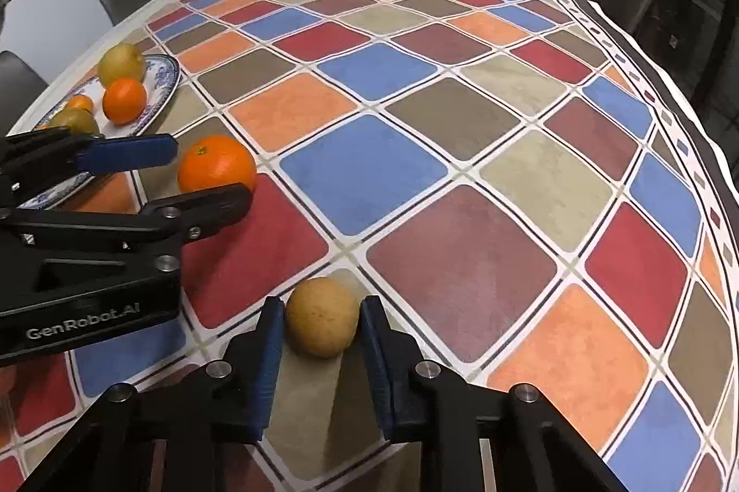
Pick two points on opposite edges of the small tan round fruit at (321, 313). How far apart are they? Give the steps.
Actual span ≈ 3.0 cm
Opposite edges: (314, 357), (329, 276)
Span in the image = √((329 − 314)² + (357 − 276)²) = 82 px
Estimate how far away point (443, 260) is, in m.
0.138
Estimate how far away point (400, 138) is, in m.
0.184
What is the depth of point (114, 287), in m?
0.072
